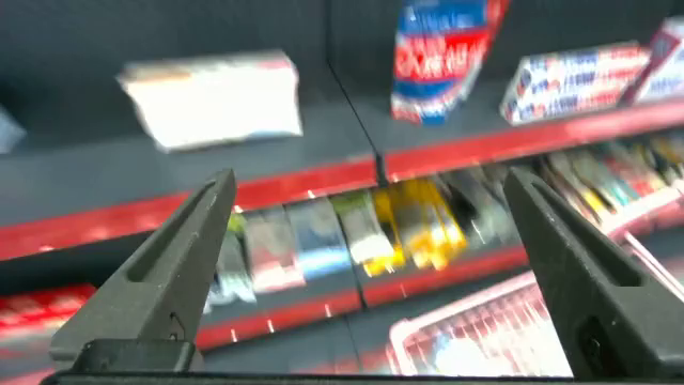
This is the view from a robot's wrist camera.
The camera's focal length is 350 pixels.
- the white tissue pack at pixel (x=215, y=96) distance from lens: 44.3 centimeters
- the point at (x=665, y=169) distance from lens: 105.6 centimeters
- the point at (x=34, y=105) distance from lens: 58.3 centimeters
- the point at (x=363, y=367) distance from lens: 105.5 centimeters
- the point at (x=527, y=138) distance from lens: 53.1 centimeters
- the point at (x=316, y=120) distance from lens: 54.9 centimeters
